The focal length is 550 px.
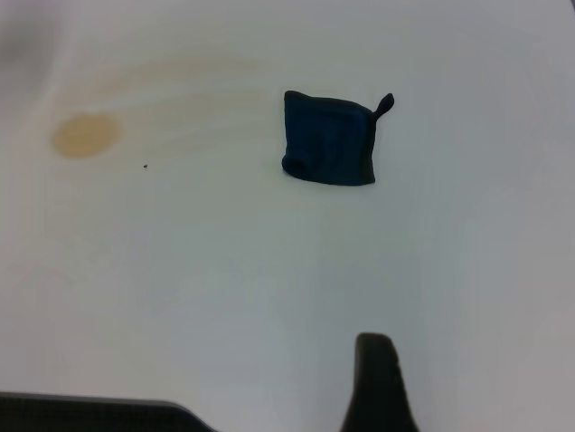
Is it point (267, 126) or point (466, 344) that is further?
point (267, 126)

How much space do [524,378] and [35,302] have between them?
43.6 cm

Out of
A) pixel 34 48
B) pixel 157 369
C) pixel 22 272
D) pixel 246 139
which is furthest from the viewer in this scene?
pixel 34 48

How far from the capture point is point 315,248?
536 mm

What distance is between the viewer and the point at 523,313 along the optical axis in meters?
0.500

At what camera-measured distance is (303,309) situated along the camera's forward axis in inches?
19.75

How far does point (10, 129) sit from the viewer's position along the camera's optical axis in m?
0.619

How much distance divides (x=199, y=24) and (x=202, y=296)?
38.5 cm

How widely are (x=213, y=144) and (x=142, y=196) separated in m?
0.099

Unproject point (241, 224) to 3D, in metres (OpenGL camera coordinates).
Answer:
(-0.046, -0.008, -0.552)

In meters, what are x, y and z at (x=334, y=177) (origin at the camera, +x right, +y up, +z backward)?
(0.050, 0.041, -0.581)

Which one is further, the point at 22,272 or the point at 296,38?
the point at 296,38

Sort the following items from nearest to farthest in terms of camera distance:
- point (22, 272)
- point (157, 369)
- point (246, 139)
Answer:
1. point (157, 369)
2. point (22, 272)
3. point (246, 139)

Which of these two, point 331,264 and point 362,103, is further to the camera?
point 362,103

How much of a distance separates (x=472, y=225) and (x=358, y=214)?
11.2 centimetres

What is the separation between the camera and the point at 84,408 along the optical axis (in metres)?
0.454

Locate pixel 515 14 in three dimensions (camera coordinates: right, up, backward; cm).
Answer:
(29.7, 26.1, -72.7)

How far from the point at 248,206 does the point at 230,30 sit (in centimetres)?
27.4

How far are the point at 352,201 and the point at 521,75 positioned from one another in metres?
0.279

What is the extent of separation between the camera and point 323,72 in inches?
26.40

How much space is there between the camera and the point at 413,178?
1.911ft

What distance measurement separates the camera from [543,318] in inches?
19.59

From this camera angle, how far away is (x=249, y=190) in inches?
22.61
